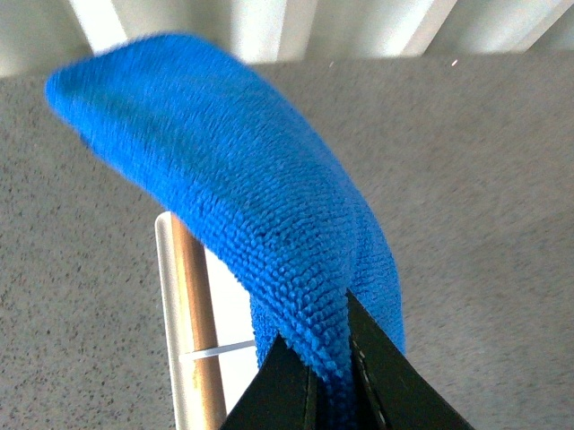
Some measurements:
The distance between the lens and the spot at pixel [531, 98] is 17 inches.
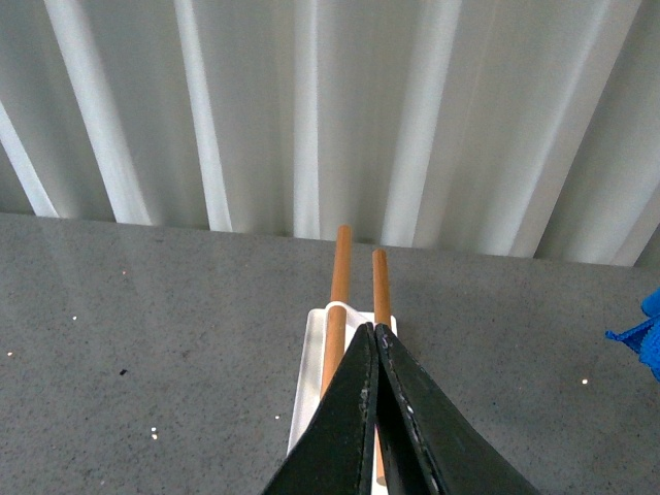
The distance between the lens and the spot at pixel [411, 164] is 23 inches.
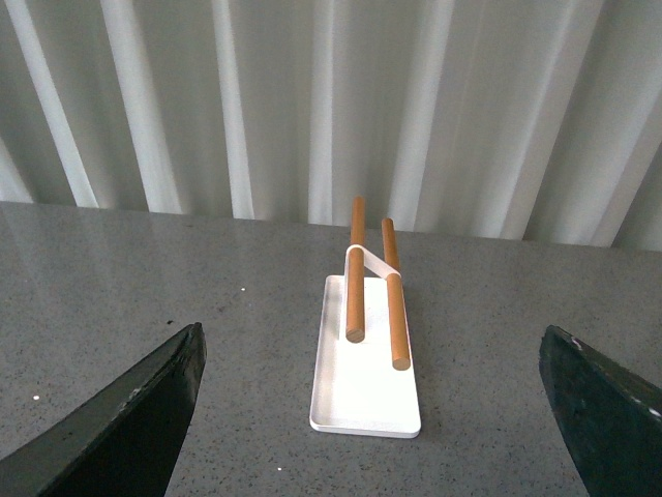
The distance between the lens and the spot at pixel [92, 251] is 25 inches.
